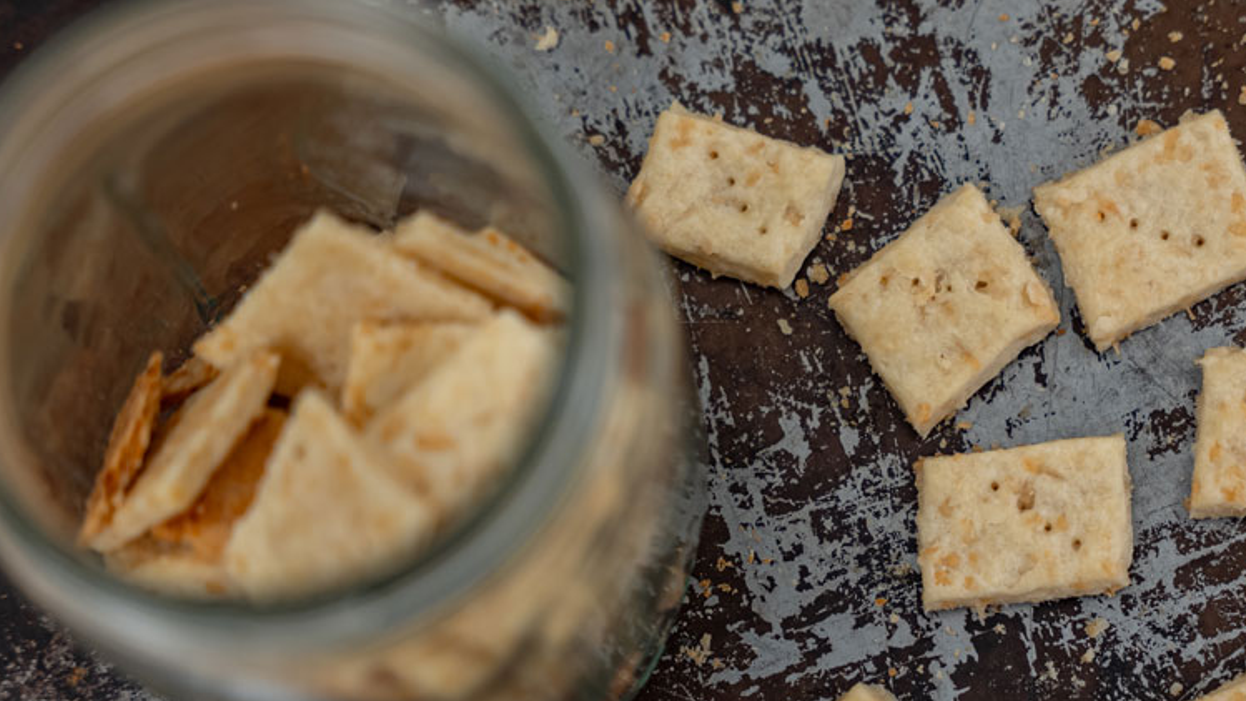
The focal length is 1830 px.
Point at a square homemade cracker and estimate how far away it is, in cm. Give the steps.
Pixel: (328, 303)
Opposite edges: (193, 343), (479, 297)
Apparent size = sqrt((479 - 193)^2 + (343 - 297)^2) = 290 px
Real size ≈ 3.6 cm
Distance from the camera = focal length * real size / apparent size = 1830 * 3.6 / 290 = 22.7 cm
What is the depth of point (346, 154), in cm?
25.2
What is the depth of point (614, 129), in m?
0.297
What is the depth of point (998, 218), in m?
0.295
